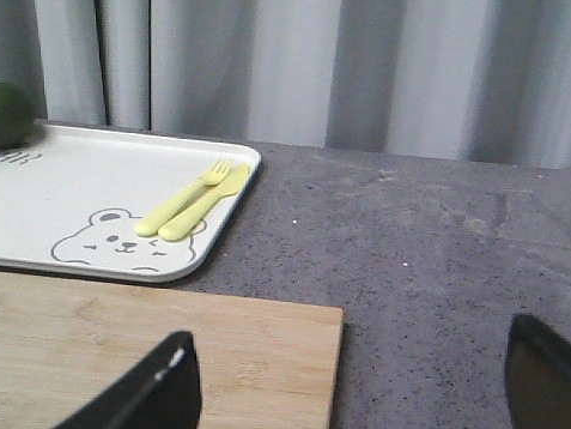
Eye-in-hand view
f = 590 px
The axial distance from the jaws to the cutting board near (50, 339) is 219 mm.
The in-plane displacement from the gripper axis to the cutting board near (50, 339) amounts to 189 mm to the left and 138 mm down.
